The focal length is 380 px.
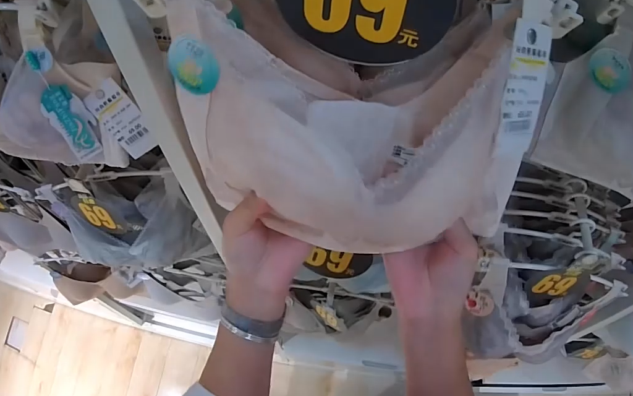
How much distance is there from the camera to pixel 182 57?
0.22 m

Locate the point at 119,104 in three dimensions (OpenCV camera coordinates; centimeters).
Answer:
(-19.4, -9.9, 33.8)

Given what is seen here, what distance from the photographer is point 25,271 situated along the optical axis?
149.9 cm

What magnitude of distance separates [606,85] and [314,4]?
0.25m

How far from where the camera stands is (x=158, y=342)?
5.077 ft

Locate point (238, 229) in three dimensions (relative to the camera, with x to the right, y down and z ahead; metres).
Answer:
(-0.061, 0.025, 0.293)

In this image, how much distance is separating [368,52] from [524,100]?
0.10m

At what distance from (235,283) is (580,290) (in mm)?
517

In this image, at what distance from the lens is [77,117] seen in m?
0.32

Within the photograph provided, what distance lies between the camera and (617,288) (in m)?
0.41

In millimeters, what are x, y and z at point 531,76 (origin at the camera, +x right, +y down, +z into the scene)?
(135, -79, 203)

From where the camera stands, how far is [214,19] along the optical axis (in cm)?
19.4

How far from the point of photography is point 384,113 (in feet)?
0.90

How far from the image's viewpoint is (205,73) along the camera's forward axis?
0.21 m

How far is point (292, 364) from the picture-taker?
1.40 meters

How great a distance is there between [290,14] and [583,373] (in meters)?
1.20
